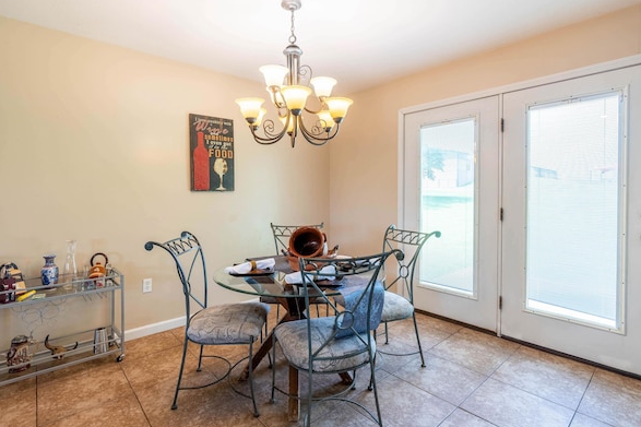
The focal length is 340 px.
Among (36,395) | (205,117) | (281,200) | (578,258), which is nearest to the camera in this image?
(36,395)

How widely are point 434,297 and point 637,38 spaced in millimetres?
2371

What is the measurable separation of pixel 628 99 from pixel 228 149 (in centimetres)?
303

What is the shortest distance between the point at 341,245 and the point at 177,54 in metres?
2.60

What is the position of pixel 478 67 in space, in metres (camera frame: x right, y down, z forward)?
(1.33, -1.23, 2.96)

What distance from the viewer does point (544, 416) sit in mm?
1881

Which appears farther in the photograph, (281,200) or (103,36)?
(281,200)

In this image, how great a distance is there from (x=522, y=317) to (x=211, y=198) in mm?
2840

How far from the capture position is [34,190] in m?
2.33

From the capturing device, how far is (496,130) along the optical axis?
2.85 metres

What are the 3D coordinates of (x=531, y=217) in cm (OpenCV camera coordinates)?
(162, 3, 269)

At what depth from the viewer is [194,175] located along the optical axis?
10.1 feet

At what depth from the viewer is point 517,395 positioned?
81.4 inches

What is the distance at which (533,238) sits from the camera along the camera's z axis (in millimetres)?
2678

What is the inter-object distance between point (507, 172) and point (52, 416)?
11.3ft

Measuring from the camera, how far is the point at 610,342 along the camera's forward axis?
92.5 inches

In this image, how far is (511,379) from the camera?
225 centimetres

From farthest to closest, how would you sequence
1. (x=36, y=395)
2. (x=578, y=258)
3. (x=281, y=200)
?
(x=281, y=200), (x=578, y=258), (x=36, y=395)

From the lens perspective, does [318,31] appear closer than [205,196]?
Yes

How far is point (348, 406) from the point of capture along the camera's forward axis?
6.35ft

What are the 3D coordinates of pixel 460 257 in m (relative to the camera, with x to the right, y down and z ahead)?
(1.25, 0.39, 3.12)

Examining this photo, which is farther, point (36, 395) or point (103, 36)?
point (103, 36)

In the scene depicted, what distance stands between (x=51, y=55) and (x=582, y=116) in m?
3.73
